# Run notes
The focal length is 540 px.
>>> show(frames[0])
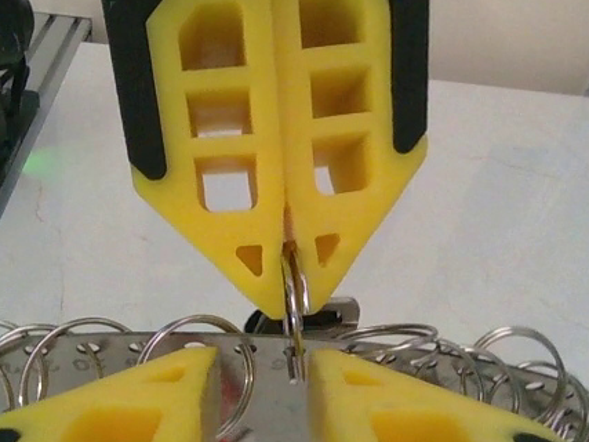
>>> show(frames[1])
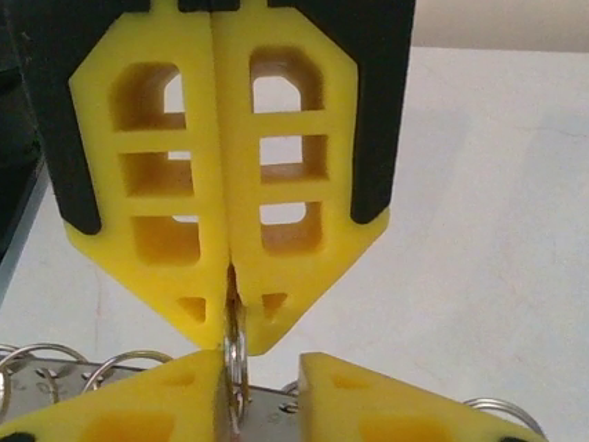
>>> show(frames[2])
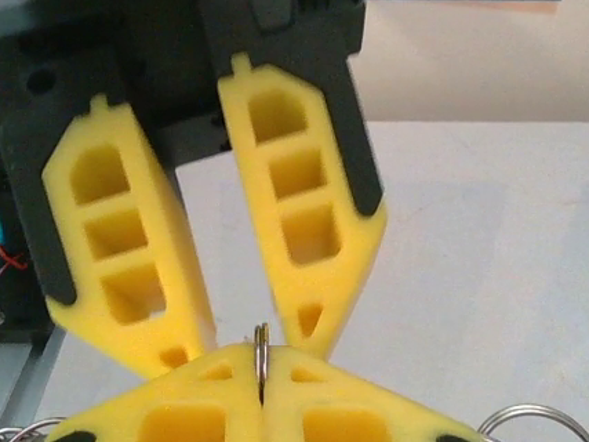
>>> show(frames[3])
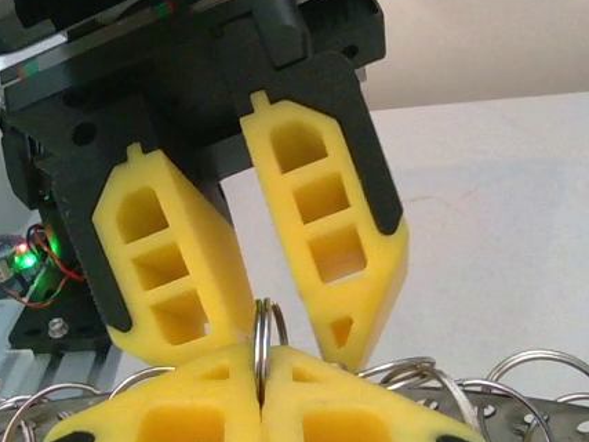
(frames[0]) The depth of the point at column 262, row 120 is 89 mm.
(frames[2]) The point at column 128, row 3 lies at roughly 105 mm from the camera.
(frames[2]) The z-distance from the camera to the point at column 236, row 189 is 494 mm.
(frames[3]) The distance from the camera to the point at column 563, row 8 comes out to 639 mm.
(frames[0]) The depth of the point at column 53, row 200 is 373 mm.
